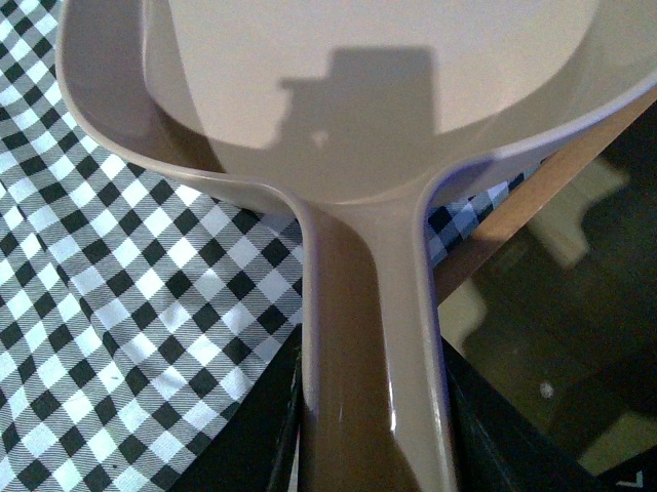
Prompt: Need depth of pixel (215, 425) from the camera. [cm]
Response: 18.1 centimetres

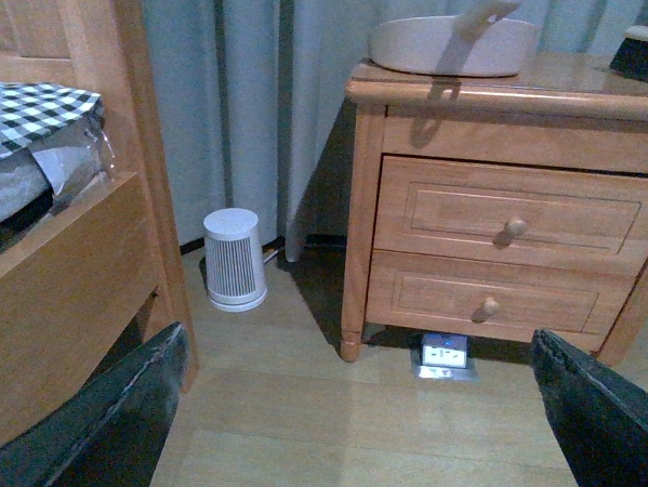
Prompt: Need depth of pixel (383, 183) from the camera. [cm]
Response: 59.8 centimetres

